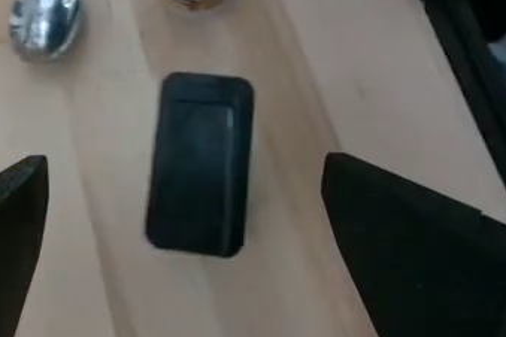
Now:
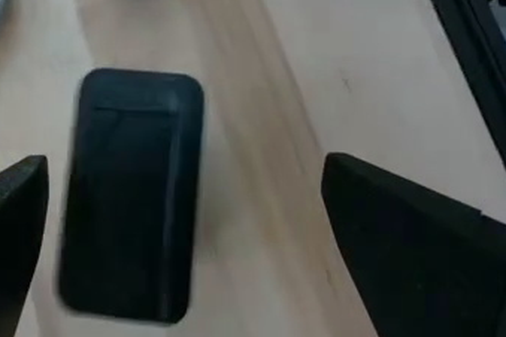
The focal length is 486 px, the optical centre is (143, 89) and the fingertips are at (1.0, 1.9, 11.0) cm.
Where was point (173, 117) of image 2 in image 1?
[233, 109]
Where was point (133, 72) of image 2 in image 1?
[200, 75]
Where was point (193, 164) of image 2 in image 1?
[246, 145]
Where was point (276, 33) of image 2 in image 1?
[303, 50]
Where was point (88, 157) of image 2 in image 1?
[169, 137]
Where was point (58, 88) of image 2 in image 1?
[124, 92]
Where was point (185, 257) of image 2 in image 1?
[242, 212]
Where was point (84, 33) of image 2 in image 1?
[143, 48]
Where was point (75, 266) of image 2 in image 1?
[158, 215]
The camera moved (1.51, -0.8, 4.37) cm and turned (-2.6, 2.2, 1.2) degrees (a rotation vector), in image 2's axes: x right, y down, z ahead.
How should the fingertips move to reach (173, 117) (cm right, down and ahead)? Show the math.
Same point in image 1: (233, 109)
Lens distortion: small
Corrected for the turn = (233, 109) rotated by (2.6, -2.2, -1.2) degrees = (214, 85)
Disparity in x = 214 − 173 = 41 px
Pixels from centre = 214 − 143 = 71 px
Depth = (focal length × move right − pixels from centre × move ahead) ÷ disparity = (486 × 1.51 − 71 × 4.37) ÷ 41 = (733.86 − 310.27) ÷ 41 = 423.59 ÷ 41 = 10.3 cm
Right of the camera = (x − centre x) × depth ÷ focal length = (173 − 143) × 10.3 ÷ 486 = 0.6 cm
Down from the camera = (y − centre y) × depth ÷ focal length = (117 − 89) × 10.3 ÷ 486 = 0.6 cm
Offset = (right, down, depth) − fingertips = (0.6, 0.6, 10.3) − (1.0, 1.9, 11.0) = (-0.4, -1.3, -0.7) cm
Would closing now pinch that exact spot? maybe
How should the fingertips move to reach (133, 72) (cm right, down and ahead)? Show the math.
Same point in image 1: (200, 75)
Lens distortion: small
Corrected for the turn = (200, 75) rotated by (2.6, -2.2, -1.2) degrees = (181, 52)
Disparity in x = 181 − 133 = 48 px
Pixels from centre = 181 − 143 = 38 px
Depth = (focal length × move right − pixels from centre × move ahead) ÷ disparity = (486 × 1.51 − 38 × 4.37) ÷ 48 = (733.86 − 166.06) ÷ 48 = 567.8 ÷ 48 = 11.8 cm
Right of the camera = (x − centre x) × depth ÷ focal length = (133 − 143) × 11.8 ÷ 486 = -0.2 cm
Down from the camera = (y − centre y) × depth ÷ focal length = (72 − 89) × 11.8 ÷ 486 = -0.4 cm
Offset = (right, down, depth) − fingertips = (-0.2, -0.4, 11.8) − (1.0, 1.9, 11.0) = (-1.2, -2.3, 0.8) cm
Would closing now pinch that exact spot? no
